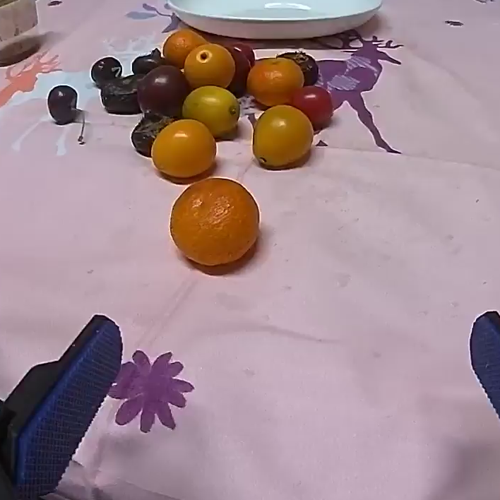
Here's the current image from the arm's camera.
**Question:** Which one is less deep in the scene, the white plate at (253, 6) or the orange at (215, 216)?
**Answer:** the orange

**Question:** Set the gripper width for the orange at (215, 216): how wide is it in inches?
**Answer:** around 1.7 in

